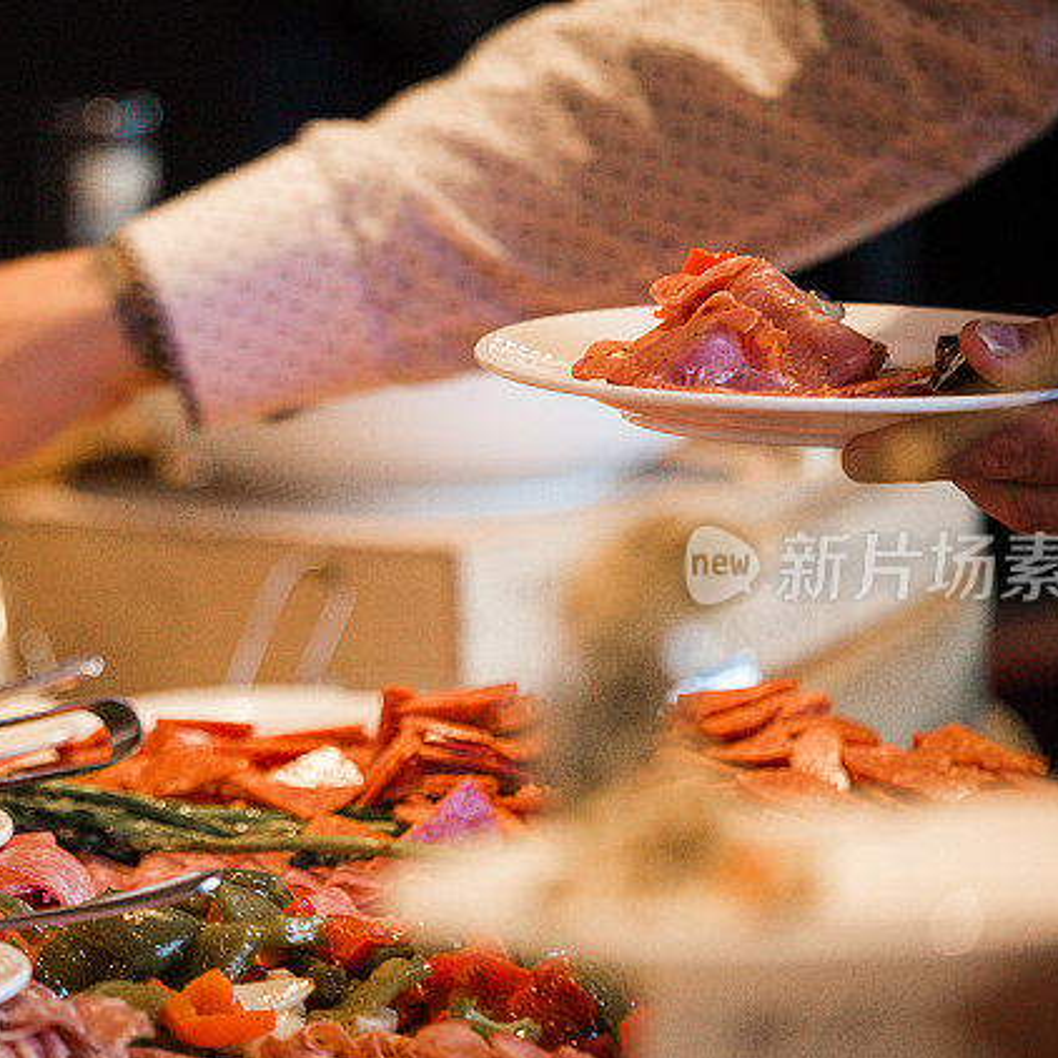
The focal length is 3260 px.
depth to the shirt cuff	1.37 m
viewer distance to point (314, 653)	1.86 m
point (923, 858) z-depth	0.75 m
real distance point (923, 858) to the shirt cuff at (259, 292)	0.66 m
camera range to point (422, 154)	1.34 m
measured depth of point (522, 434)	1.80 m
